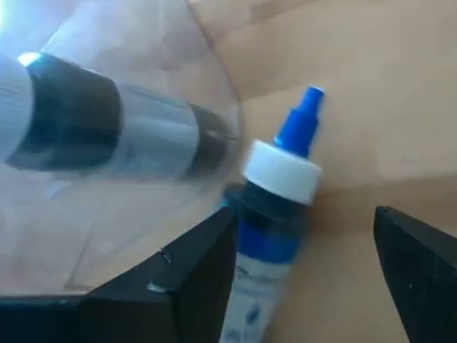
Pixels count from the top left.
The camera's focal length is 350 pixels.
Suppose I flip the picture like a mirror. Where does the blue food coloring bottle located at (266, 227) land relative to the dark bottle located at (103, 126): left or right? Left.
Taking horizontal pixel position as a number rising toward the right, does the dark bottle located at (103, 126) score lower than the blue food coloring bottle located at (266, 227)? Yes.
